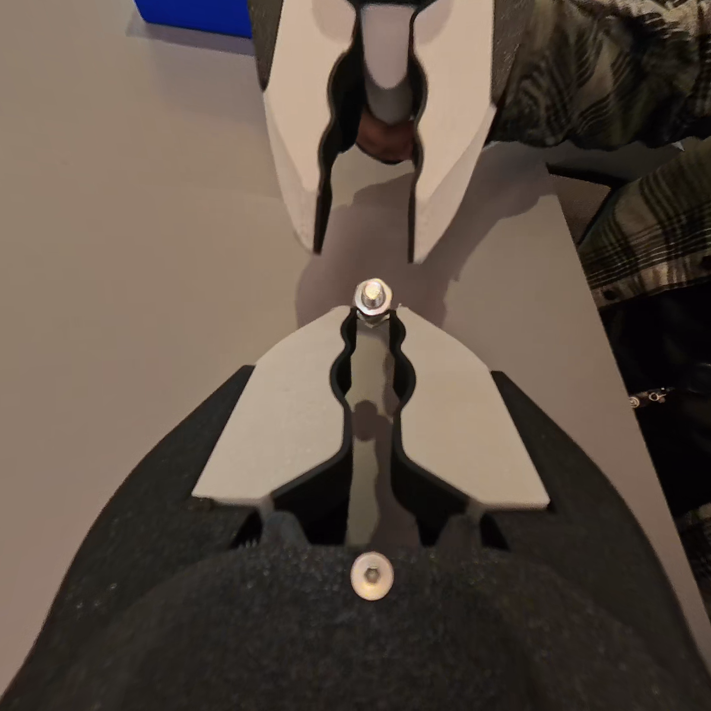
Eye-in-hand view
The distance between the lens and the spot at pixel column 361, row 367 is 228 millimetres.
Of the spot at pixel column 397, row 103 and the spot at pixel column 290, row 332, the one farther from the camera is the spot at pixel column 290, row 332.
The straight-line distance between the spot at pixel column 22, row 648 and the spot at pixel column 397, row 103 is 294 millimetres.
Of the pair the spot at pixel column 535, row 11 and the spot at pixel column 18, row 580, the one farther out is the spot at pixel column 535, row 11.
